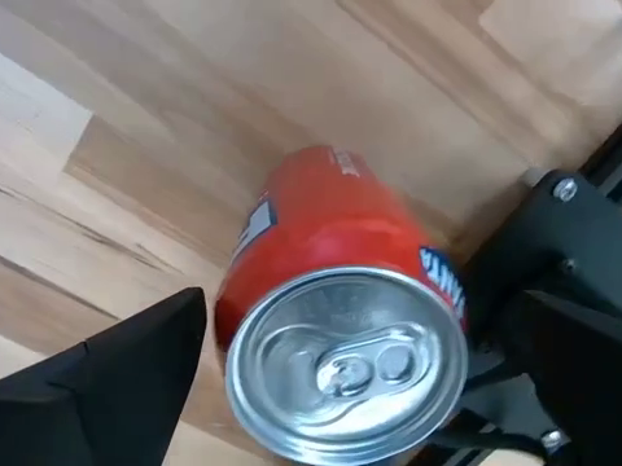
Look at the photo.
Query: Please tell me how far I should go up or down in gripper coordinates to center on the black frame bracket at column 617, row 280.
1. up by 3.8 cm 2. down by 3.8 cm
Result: 2
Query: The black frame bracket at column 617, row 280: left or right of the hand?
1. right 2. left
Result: 1
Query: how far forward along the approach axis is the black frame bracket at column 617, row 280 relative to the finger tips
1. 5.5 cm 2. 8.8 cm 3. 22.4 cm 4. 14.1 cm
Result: 2
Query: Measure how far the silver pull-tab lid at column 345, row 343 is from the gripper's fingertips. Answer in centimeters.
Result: 1.5 cm
